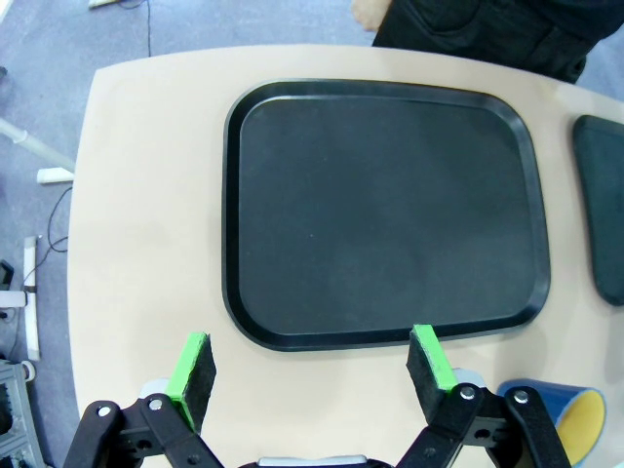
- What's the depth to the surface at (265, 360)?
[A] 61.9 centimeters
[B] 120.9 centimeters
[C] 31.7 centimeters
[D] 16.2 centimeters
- [C]
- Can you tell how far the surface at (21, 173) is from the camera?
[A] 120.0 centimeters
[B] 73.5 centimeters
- [A]
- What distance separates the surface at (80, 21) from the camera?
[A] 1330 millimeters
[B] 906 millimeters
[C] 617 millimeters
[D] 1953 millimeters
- [A]
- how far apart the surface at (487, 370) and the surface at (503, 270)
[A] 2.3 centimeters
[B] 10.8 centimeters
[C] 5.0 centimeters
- [B]
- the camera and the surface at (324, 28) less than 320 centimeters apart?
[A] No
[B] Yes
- [B]
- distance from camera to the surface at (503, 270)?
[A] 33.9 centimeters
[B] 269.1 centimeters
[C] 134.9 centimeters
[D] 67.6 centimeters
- [A]
